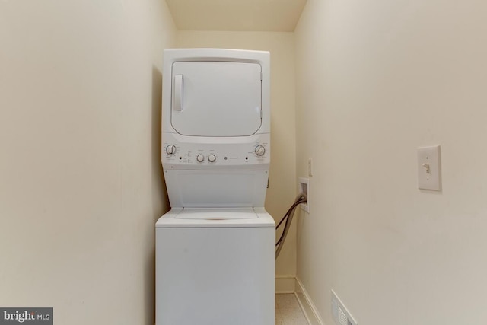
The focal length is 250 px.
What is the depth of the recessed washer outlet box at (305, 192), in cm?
194.6
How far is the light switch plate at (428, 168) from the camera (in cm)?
69.7
